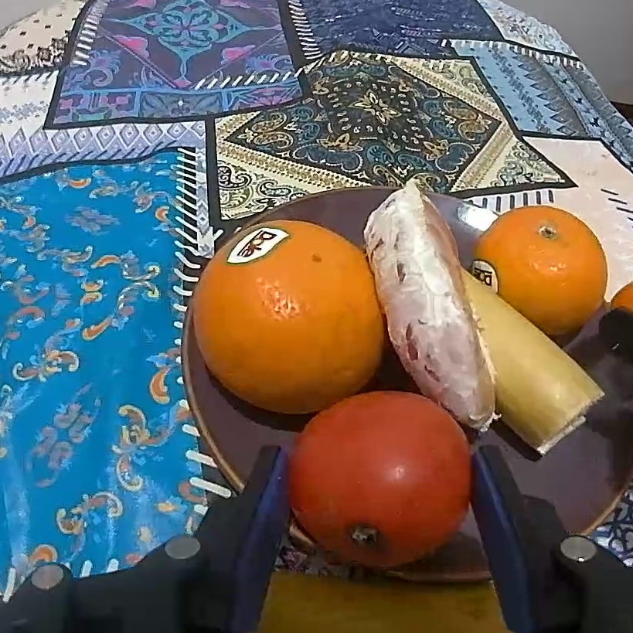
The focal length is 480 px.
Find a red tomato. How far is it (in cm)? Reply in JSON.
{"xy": [379, 478], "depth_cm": 10.5}
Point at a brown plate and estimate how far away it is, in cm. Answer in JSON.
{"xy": [585, 471], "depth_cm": 16.8}
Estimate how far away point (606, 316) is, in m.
0.16
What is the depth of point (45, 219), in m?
0.21
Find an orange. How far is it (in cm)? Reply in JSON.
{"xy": [285, 304], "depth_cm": 13.4}
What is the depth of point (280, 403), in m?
0.14
